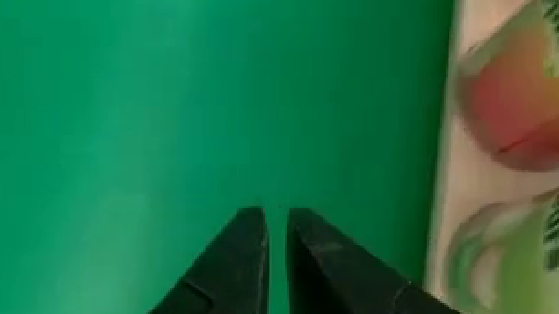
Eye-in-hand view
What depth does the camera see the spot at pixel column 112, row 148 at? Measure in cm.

Approximately 30.3 centimeters.

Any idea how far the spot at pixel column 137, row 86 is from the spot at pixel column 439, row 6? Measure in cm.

~17.5 centimeters

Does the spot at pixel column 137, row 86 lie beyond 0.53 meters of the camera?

No

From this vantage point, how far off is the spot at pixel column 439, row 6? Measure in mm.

344 millimeters or so.

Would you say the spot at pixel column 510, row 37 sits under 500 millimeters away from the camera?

Yes

